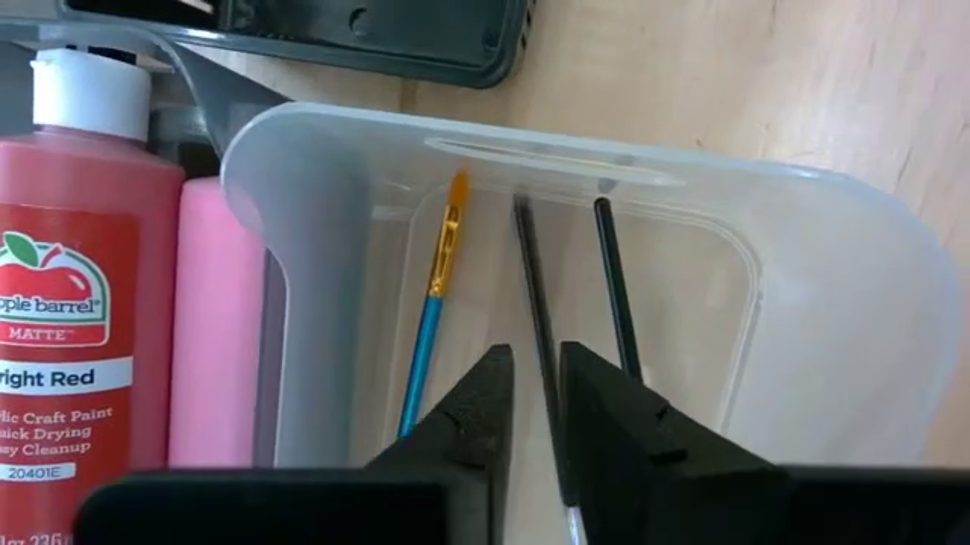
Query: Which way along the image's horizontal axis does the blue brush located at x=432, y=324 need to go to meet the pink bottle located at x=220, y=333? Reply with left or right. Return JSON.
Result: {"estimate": "left"}
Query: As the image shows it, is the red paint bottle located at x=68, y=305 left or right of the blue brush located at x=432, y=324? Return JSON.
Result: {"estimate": "left"}
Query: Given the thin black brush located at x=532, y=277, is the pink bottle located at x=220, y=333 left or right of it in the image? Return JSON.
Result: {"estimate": "left"}
